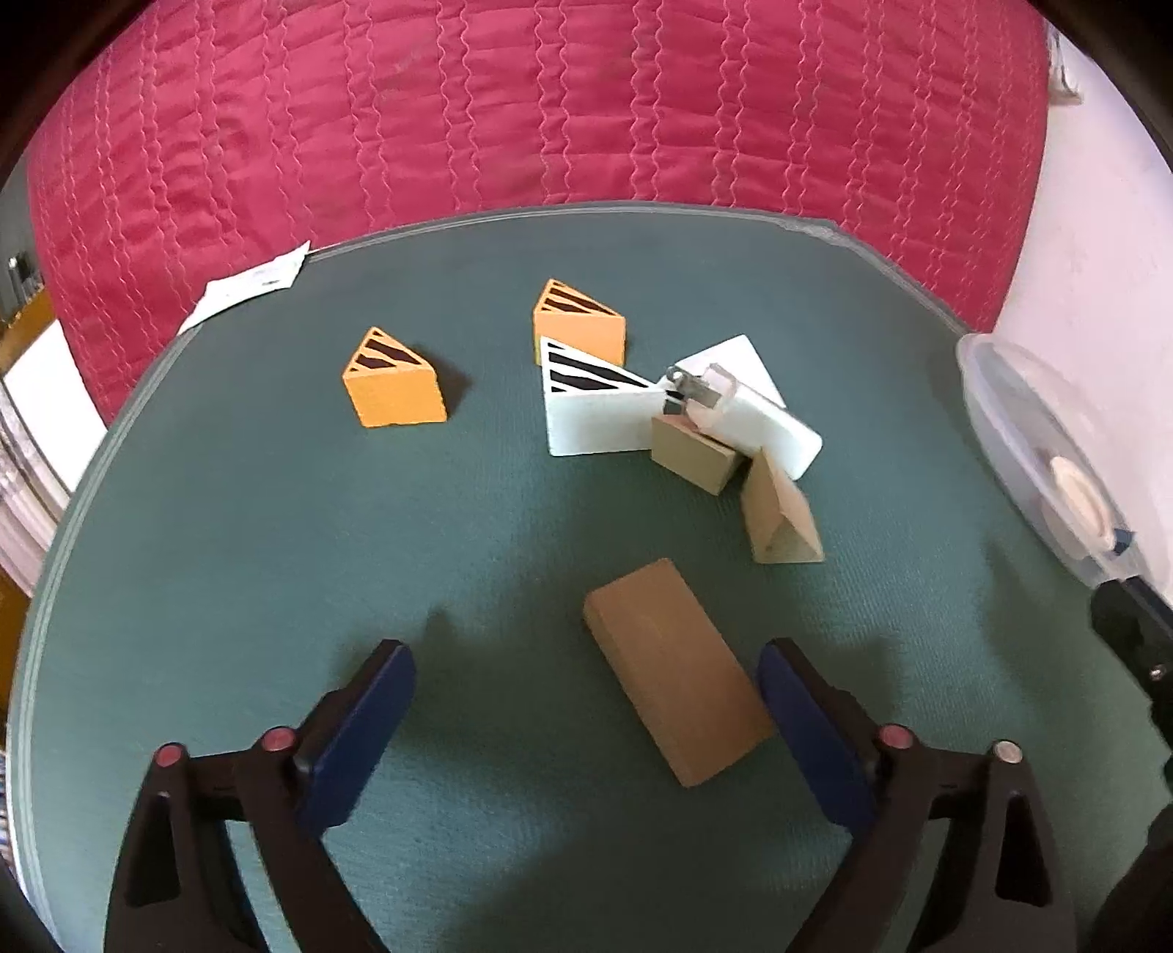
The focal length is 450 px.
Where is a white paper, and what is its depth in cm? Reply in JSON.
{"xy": [270, 276], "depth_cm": 32.2}
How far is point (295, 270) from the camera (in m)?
0.327
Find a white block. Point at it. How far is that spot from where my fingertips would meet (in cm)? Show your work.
Where the fingertips would meet: at (588, 633), depth ≈ 13.1 cm
White block: at (600, 408), depth ≈ 15.5 cm
Ahead = object depth − fingertip depth = 15.5 − 13.1 = 2.4 cm
Right of the fingertips ≈ 0.4 cm
Down from the fingertips ≈ -7.2 cm
Total distance = √(ahead² + right² + down²) = √(2.4² + 0.4² + (-7.2)²) = 7.6 cm
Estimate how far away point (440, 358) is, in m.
0.216
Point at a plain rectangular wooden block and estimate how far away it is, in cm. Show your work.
Location: (682, 448)
Opposite edges: (651, 427), (730, 477)
Size in pixels = √((730 − 651)² + (477 − 427)²) = 93 px
Physical size ≈ 3.3 cm
Distance from the camera = focal length × physical size / size in pixels = 450 × 3.3 / 93 = 16.0 cm
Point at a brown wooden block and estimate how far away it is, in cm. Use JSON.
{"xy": [698, 703], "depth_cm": 10.4}
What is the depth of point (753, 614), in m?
0.132
